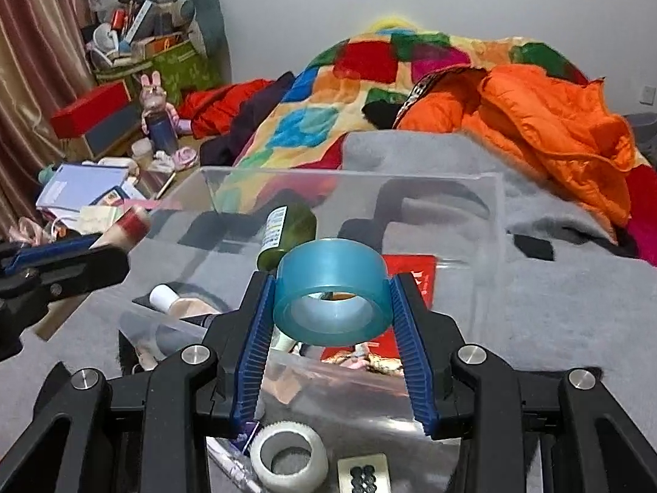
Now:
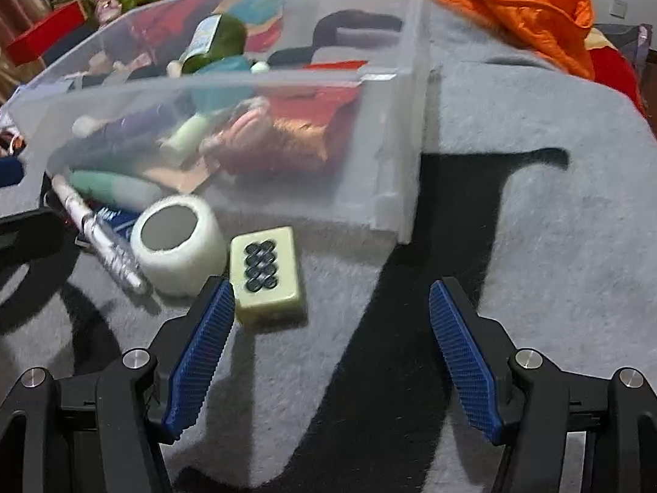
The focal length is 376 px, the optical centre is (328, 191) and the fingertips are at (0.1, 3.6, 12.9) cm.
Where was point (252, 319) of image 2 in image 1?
out of view
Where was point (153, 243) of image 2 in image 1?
[274, 467]
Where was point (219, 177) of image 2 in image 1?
[310, 389]
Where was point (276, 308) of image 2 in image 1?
out of view
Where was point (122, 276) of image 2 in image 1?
[243, 483]
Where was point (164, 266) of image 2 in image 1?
[285, 486]
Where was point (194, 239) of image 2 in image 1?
[310, 467]
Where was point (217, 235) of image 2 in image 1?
[326, 457]
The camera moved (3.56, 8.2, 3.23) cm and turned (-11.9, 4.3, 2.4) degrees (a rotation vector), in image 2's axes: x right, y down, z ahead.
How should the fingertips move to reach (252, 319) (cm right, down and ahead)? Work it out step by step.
Match in image 1: out of view, so can't triangulate
Estimated depth ≈ 12.8 cm
Right of the camera ≈ -2.7 cm
Down from the camera ≈ 4.6 cm
From the fingertips = (right, down, depth) − fingertips = (-2.7, 4.6, 12.8) − (0.1, 3.6, 12.9) = (-2.8, 1.0, -0.1) cm
Between the fingers? maybe
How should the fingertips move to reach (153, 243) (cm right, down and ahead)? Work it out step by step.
Match in image 1: (274, 467)
Lens distortion: too large to triangulate
Estimated depth ≈ 14.6 cm
Right of the camera ≈ -7.4 cm
Down from the camera ≈ 2.2 cm
From the fingertips = (right, down, depth) − fingertips = (-7.4, 2.2, 14.6) − (0.1, 3.6, 12.9) = (-7.5, -1.4, 1.7) cm
Between the fingers? no
